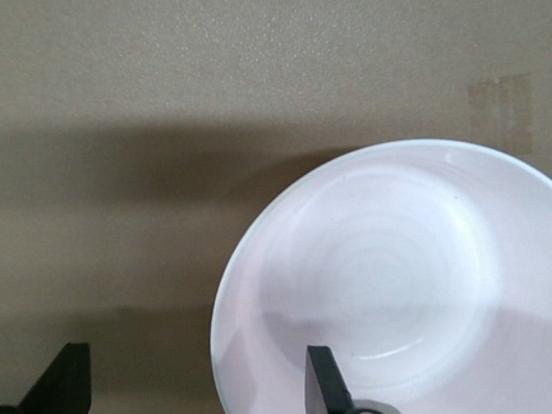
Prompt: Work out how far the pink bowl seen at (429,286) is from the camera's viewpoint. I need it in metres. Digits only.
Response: 0.191

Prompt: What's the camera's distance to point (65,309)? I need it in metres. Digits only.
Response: 0.184

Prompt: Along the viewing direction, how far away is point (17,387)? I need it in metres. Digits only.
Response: 0.190

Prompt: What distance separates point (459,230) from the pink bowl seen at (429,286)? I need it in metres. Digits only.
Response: 0.024

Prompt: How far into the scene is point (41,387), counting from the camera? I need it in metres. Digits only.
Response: 0.123

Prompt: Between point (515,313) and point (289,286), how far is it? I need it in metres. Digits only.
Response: 0.077

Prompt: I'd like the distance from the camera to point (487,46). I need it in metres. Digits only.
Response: 0.174

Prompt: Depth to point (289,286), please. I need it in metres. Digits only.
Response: 0.185

